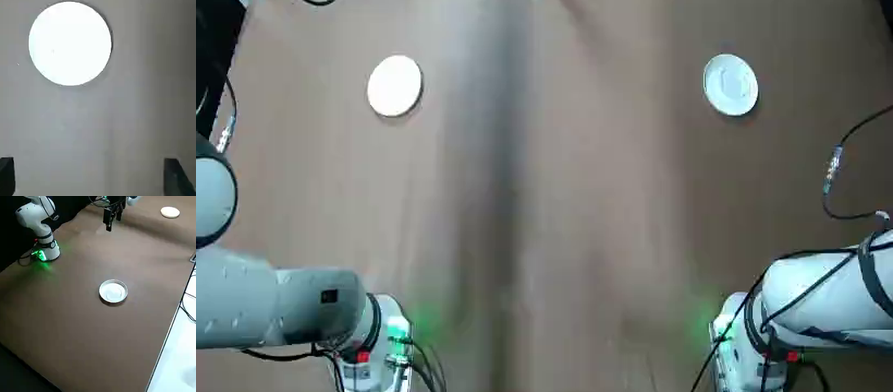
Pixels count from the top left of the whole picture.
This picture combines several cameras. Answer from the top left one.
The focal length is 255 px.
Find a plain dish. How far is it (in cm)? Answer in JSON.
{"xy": [69, 43], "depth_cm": 58.1}
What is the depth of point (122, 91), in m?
0.595
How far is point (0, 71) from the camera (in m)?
0.599
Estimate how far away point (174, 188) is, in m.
0.118
